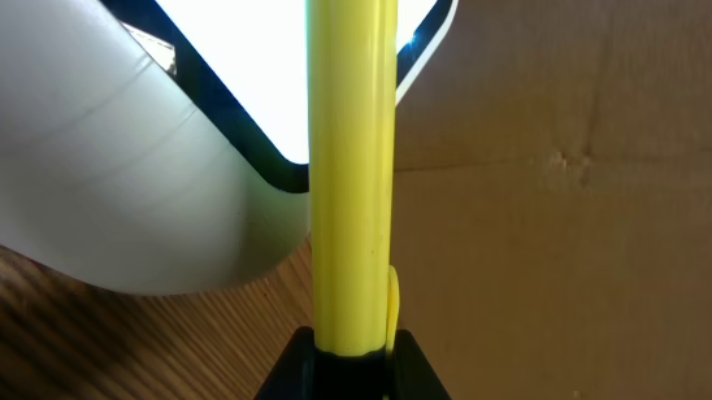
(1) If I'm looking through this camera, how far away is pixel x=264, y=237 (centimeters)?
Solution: 8.8 cm from the camera.
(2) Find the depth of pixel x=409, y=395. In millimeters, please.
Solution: I'd estimate 61 mm.
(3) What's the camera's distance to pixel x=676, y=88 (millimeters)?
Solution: The camera is 156 mm from pixel x=676, y=88.
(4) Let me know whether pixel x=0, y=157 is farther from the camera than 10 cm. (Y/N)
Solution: N
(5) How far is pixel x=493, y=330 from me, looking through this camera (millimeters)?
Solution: Roughly 276 mm.
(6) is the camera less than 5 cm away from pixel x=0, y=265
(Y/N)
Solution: N
